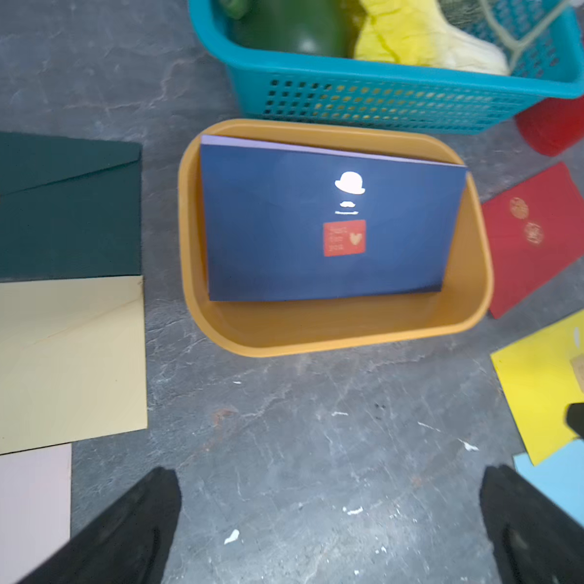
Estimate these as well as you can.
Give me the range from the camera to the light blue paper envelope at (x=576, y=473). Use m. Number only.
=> 0.343
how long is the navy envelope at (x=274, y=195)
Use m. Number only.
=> 0.214
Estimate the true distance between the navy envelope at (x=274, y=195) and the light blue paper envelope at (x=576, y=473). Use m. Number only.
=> 0.401
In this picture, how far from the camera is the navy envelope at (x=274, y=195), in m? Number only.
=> 0.245
